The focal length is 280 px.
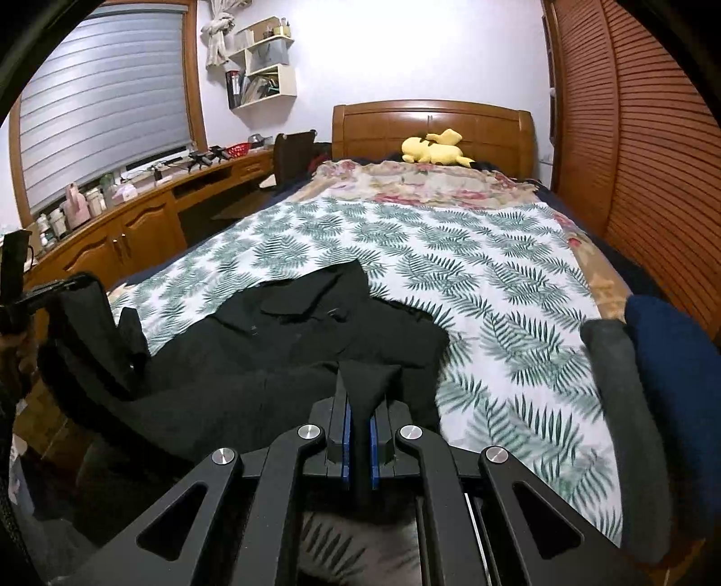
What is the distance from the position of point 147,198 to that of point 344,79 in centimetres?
158.2

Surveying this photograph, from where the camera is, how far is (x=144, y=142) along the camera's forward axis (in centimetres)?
120.3

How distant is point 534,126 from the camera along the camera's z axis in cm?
133.7

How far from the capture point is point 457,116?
146.4cm

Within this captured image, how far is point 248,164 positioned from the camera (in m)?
1.626

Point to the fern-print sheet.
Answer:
(473, 280)

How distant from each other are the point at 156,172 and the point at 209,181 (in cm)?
38.6

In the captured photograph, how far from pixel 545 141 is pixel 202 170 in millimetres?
2234

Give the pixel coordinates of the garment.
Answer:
[293, 343]

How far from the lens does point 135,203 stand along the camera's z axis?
93.5 centimetres

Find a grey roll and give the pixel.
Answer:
(622, 406)

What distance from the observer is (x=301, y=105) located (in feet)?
5.860

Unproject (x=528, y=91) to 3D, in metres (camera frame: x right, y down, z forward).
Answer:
(1.190, -1.435, 1.207)

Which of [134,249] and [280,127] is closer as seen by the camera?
[134,249]

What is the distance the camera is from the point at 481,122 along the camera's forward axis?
4.694ft

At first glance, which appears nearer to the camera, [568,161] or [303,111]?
[568,161]

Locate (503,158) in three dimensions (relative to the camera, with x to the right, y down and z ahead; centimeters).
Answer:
(98.7, -94.5, 148.1)

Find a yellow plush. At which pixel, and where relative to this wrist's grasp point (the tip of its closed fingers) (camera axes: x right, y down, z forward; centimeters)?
(435, 151), offset (49.1, -94.6, 134.3)

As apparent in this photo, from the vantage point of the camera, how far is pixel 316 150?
1673 mm

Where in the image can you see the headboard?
(433, 126)

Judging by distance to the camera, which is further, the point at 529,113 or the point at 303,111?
the point at 303,111

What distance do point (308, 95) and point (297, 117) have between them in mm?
210
